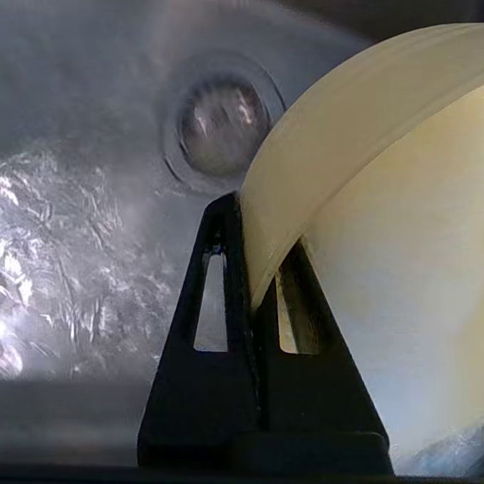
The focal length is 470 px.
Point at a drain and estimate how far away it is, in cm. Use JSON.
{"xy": [223, 112], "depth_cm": 35.7}
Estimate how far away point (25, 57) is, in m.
0.29
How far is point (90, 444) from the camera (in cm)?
34.6
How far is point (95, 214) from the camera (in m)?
0.33
